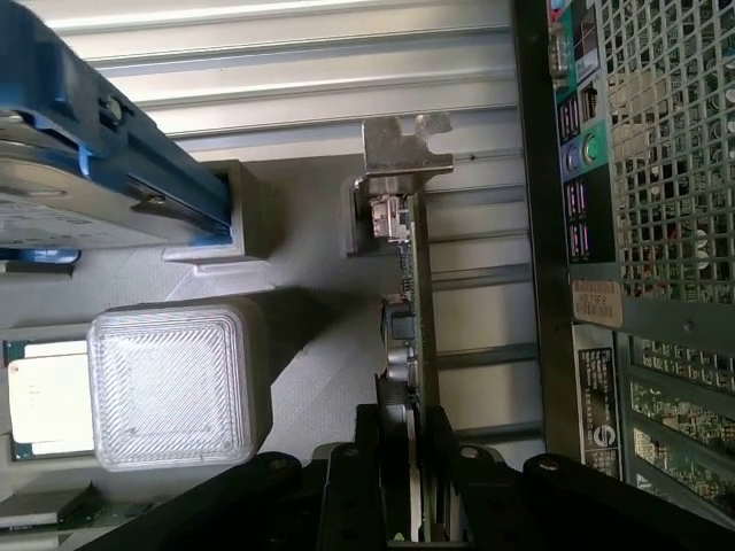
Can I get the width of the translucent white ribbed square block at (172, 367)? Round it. The translucent white ribbed square block at (172, 367) is approximately 1 inch in width.
